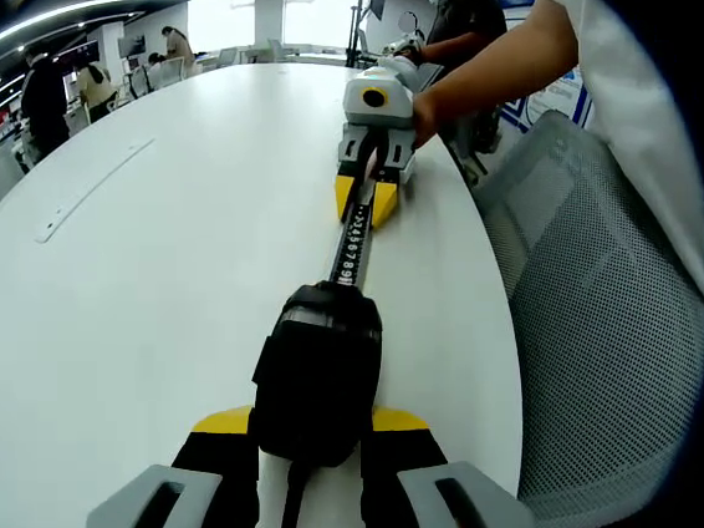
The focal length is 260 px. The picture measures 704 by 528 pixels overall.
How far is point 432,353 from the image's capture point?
0.608ft

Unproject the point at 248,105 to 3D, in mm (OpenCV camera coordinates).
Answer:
(-241, -395, 526)

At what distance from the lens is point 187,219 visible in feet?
0.763

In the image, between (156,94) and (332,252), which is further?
(156,94)

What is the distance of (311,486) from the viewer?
0.366ft

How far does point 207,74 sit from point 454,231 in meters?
1.531

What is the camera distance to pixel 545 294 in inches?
8.53

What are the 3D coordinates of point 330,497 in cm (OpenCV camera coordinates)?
(-0.8, 13.4, 10.8)

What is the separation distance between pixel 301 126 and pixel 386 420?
0.484 m

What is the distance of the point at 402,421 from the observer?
87mm

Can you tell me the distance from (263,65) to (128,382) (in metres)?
1.758

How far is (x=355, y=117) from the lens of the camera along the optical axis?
27.3 centimetres

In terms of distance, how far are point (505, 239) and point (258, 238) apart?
29.1cm

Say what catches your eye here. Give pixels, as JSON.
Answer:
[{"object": "grey mesh chair", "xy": [597, 338]}]

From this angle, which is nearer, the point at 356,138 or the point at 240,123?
the point at 356,138

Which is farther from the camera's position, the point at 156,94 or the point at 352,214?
the point at 156,94

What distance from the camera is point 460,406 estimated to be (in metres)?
0.159

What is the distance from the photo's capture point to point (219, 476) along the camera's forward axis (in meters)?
0.048
